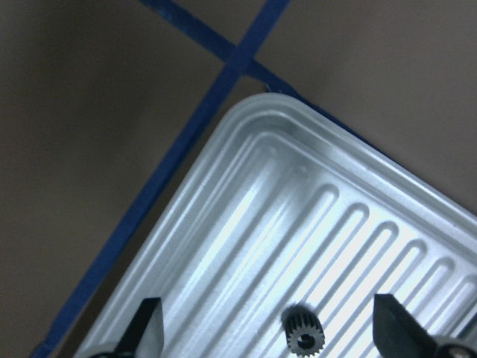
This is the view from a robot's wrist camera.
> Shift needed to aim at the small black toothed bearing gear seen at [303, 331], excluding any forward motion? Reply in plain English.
2.3 cm to the right and 2.9 cm down in the tool frame.
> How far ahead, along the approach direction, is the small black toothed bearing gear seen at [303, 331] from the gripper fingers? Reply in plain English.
Still 2.7 cm.
